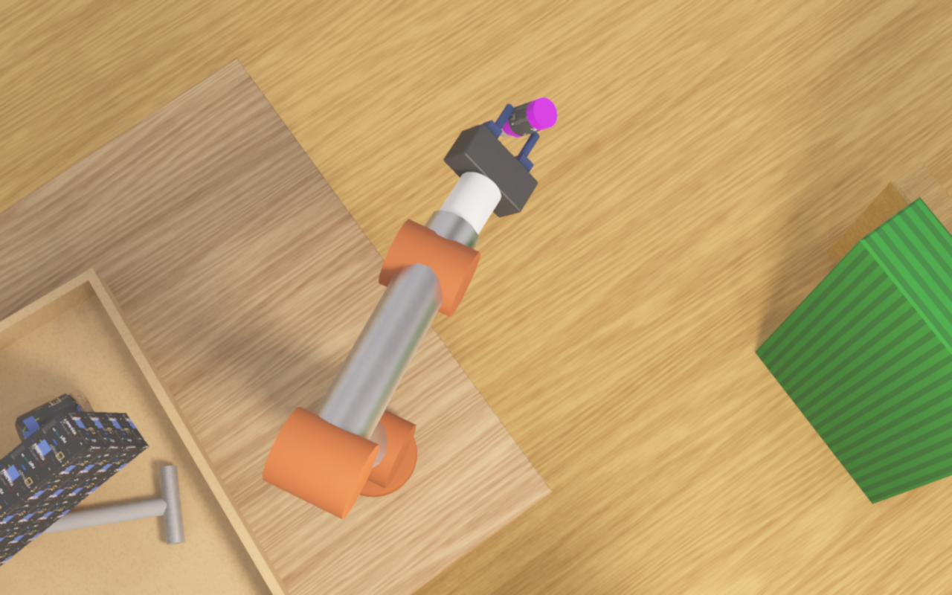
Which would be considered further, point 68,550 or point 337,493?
point 68,550

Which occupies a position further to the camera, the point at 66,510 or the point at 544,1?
the point at 544,1

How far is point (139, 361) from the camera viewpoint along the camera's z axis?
7.016ft

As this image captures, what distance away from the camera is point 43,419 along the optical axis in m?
2.083

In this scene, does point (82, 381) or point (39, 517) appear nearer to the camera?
point (39, 517)

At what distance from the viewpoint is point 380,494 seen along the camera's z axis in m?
2.145

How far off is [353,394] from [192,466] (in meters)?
0.505

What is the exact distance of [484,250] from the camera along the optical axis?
2.883 m

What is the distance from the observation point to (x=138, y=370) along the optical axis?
2.208 m

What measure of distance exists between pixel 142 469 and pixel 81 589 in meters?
0.188

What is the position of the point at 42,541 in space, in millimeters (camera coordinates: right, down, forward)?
(-623, 350, 2152)

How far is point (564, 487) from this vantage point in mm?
2779

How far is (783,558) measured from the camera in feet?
9.019

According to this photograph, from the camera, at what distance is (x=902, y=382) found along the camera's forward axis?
7.359ft

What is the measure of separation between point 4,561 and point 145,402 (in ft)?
0.969

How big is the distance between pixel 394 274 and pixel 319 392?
34.2 cm

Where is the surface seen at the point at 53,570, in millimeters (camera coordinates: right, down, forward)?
(-604, 390, 2143)

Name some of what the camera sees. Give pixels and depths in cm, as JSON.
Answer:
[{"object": "hammer", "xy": [135, 511], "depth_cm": 213.6}]
